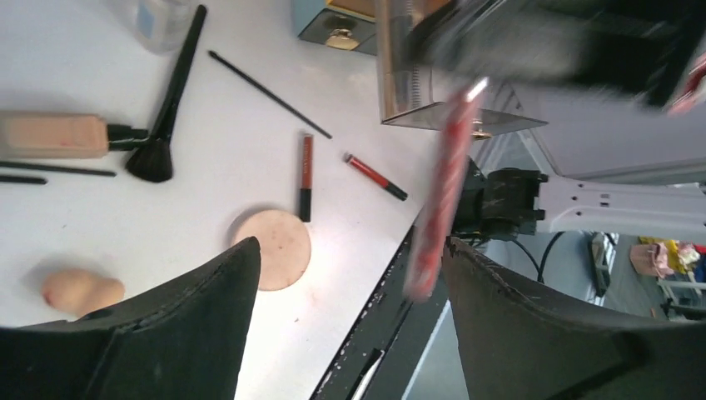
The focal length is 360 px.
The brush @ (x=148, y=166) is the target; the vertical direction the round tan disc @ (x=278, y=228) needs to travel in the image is up.
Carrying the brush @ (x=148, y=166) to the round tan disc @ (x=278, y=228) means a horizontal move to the right in the frame.
